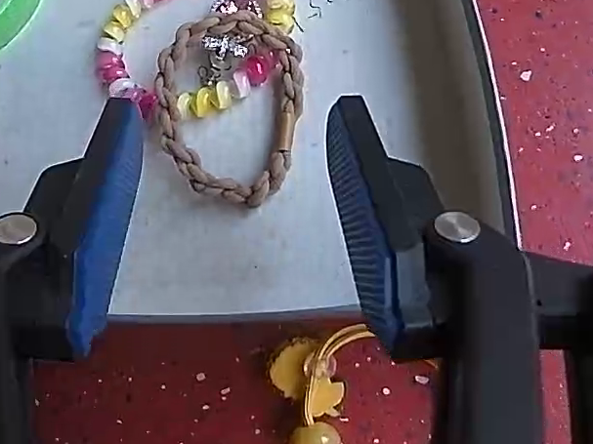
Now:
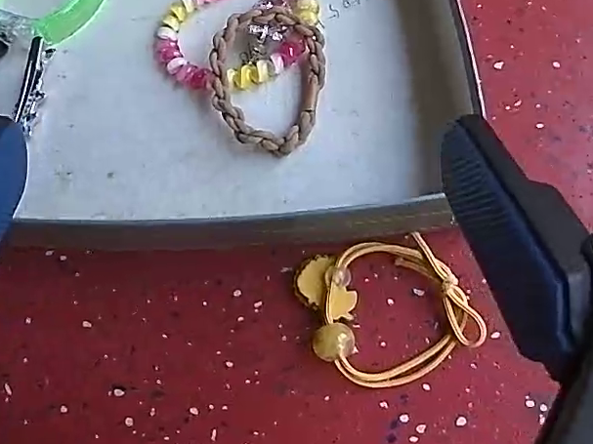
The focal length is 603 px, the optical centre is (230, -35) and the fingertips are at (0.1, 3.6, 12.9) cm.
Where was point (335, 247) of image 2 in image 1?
[317, 327]
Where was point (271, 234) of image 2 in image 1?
[236, 308]
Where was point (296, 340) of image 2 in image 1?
[270, 433]
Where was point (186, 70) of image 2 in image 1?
[131, 95]
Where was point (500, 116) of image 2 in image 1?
[528, 147]
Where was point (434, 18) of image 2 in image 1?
[442, 13]
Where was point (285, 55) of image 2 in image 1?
[253, 72]
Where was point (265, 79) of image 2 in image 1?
[228, 105]
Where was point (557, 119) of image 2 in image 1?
out of view
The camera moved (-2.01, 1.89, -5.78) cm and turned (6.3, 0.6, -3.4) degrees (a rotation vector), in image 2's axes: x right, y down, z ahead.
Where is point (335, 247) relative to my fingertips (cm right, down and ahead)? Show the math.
In image 1: (317, 327)
Lens distortion: too large to triangulate
Depth ≈ 19.2 cm
Right of the camera ≈ 3.7 cm
Down from the camera ≈ 9.9 cm
From the fingertips = (right, down, depth) − fingertips = (3.7, 9.9, 19.2) − (0.1, 3.6, 12.9) = (3.6, 6.3, 6.3) cm
Is that point where the fingertips would close? no
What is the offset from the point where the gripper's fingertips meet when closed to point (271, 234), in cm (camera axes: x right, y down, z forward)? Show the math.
In image 1: (236, 308)
Lens distortion: too large to triangulate
Depth ≈ 18.2 cm
Right of the camera ≈ 1.3 cm
Down from the camera ≈ 8.8 cm
From the fingertips = (right, down, depth) − fingertips = (1.3, 8.8, 18.2) − (0.1, 3.6, 12.9) = (1.2, 5.2, 5.3) cm
Is that point where the fingertips would close? no
